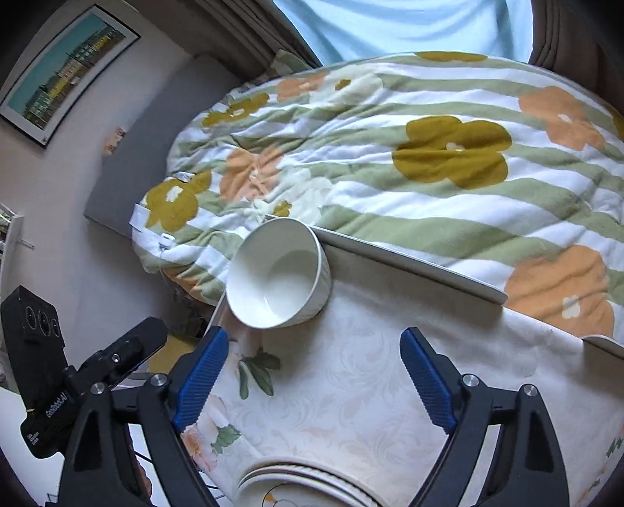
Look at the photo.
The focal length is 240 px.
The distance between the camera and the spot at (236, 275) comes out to 25.8 cm.
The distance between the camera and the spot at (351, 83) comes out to 62.2 cm.
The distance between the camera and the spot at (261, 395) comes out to 24.5 cm.
